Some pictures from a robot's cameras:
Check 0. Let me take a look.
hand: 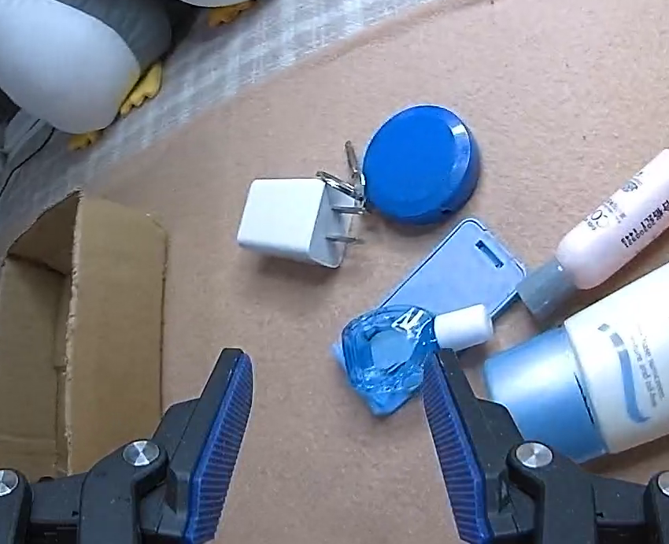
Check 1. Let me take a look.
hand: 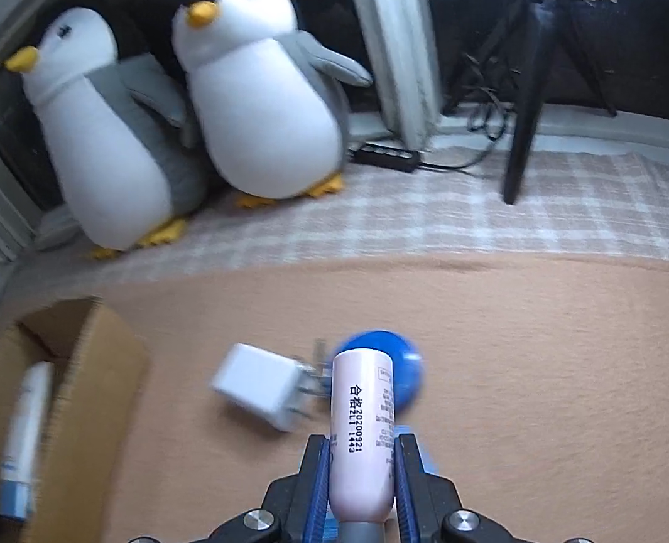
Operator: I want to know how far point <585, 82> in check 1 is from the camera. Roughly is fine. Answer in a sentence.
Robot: I'd say 12 inches.
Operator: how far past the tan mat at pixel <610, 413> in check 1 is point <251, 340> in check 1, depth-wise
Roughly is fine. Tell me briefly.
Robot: About 4 inches further away.
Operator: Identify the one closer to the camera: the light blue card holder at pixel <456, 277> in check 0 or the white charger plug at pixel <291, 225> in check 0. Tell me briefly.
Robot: Closer: the light blue card holder
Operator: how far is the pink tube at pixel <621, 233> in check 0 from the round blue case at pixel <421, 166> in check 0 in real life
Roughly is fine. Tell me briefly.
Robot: Approximately 3 inches.
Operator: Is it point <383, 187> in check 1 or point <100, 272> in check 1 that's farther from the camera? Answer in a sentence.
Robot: The farther one is point <100, 272> in check 1.
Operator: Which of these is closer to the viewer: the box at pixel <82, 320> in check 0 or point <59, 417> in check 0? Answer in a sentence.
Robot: That's the box at pixel <82, 320> in check 0.
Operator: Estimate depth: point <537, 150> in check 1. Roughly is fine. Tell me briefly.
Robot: 13 inches or so.
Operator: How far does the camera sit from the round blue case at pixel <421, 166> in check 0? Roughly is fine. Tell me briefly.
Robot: 7 inches.
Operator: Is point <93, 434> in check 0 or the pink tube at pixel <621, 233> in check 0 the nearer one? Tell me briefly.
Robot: The pink tube at pixel <621, 233> in check 0, I think.
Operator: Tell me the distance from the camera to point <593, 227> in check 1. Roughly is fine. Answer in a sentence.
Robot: I'd say 10 inches.
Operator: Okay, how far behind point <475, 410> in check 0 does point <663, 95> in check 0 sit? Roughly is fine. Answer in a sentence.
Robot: Depth difference is 2 inches.
